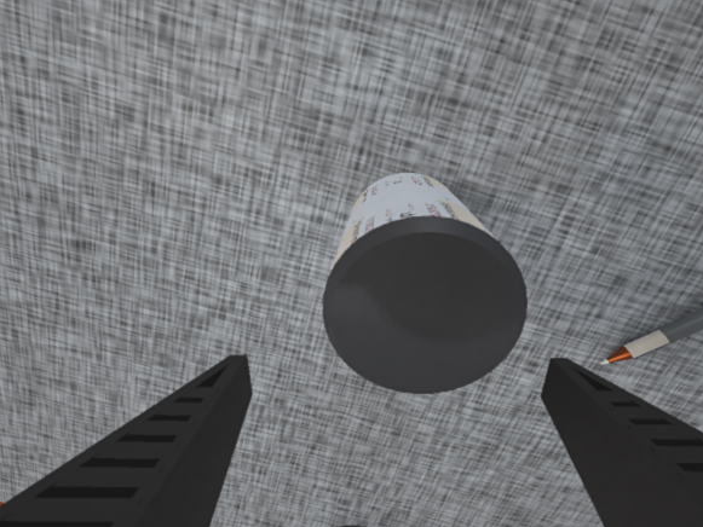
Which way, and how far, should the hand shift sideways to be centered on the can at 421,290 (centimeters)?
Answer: Best guess: 1.0 centimeters right.
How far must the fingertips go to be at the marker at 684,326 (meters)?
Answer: Around 0.245 meters, I'd say.
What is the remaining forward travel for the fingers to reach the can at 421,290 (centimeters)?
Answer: 2.6 centimeters from the fingertips.
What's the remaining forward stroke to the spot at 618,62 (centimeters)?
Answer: Roughly 13.2 centimeters ahead of the tips.
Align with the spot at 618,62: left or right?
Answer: The spot at 618,62? right.
